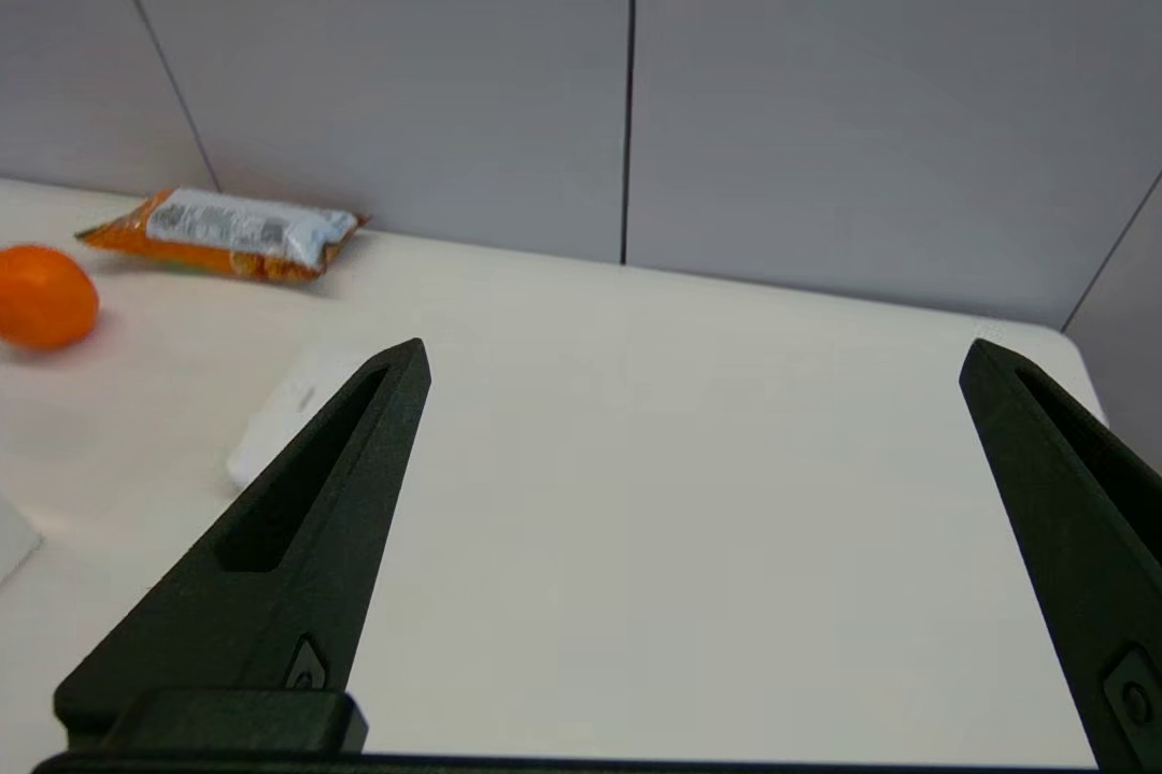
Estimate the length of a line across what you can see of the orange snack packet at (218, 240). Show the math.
Real size ≈ 7.4 cm
Endpoints: (214, 271), (225, 194)
Size in the image = √((225 − 214)² + (271 − 194)²) = 78 px
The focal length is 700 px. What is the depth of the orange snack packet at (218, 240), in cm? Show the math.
Depth = focal length × real size / size in the image = 700 × 7.4 / 78 = 66.4 cm
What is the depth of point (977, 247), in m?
0.58
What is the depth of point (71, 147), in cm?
66.2
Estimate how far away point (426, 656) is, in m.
0.41
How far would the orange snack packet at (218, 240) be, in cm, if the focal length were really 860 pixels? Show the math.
Depth = focal length × real size / size in the image = 860 × 7.4 / 78 = 81.6 cm
